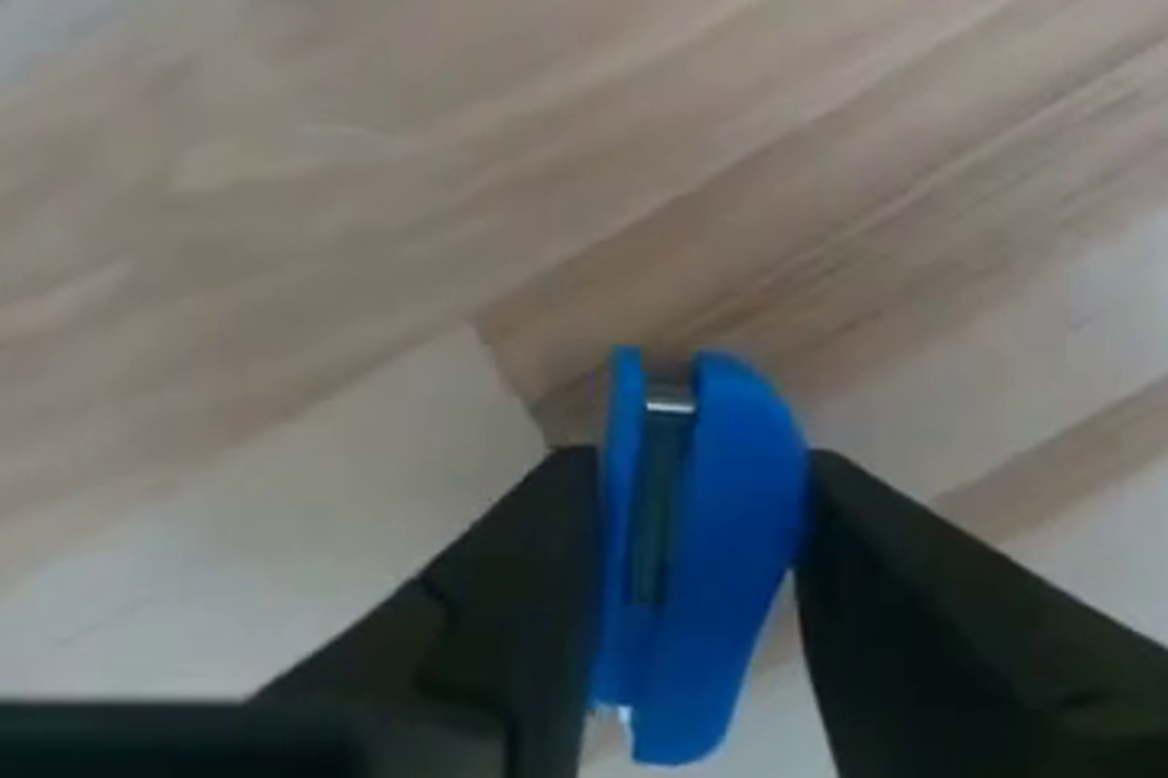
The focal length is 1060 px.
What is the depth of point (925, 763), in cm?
7.2
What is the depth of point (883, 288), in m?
0.107
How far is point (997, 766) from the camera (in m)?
0.062
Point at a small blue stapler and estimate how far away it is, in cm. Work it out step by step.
Position in the image: (688, 548)
Opposite edges: (687, 762), (712, 352)
Size in pixels = sqrt((712 - 687)^2 + (762 - 352)^2) = 411 px
True size: about 4.0 cm
Distance = focal length * true size / size in pixels = 1060 * 4.0 / 411 = 10.3 cm
